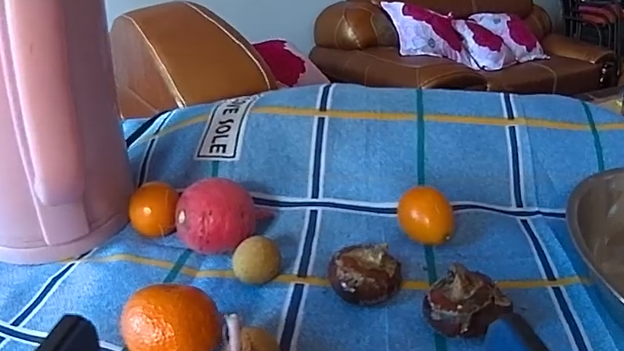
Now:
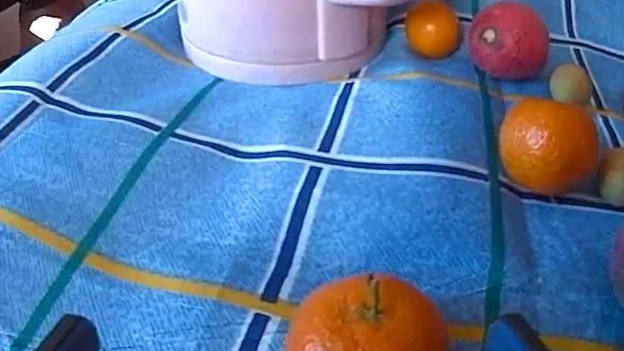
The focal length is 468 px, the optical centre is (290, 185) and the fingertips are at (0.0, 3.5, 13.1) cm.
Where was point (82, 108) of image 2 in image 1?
out of view
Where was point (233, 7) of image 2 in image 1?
out of view
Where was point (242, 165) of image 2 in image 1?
out of view
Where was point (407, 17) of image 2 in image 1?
[131, 200]
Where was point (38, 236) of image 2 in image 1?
out of view
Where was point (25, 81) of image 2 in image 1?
out of view
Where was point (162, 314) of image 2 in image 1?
out of view
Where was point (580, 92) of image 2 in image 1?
[254, 266]
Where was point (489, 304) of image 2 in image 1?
out of view
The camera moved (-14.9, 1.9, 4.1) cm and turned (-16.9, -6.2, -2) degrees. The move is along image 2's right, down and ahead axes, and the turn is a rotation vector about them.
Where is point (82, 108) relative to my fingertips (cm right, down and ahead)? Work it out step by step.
Match in image 1: out of view, so can't triangulate
Depth ≈ 22.8 cm
Right of the camera ≈ -11.0 cm
Down from the camera ≈ -4.1 cm
From the fingertips = (right, down, depth) − fingertips = (-11.0, -4.1, 22.8) − (0.0, 3.5, 13.1) = (-11.0, -7.6, 9.7) cm
Between the fingers? no
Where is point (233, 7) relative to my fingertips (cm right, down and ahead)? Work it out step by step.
Match in image 1: out of view, so can't triangulate
Depth ≈ 24.0 cm
Right of the camera ≈ -3.1 cm
Down from the camera ≈ -9.7 cm
From the fingertips = (right, down, depth) − fingertips = (-3.1, -9.7, 24.0) − (0.0, 3.5, 13.1) = (-3.1, -13.2, 10.9) cm
Between the fingers? no
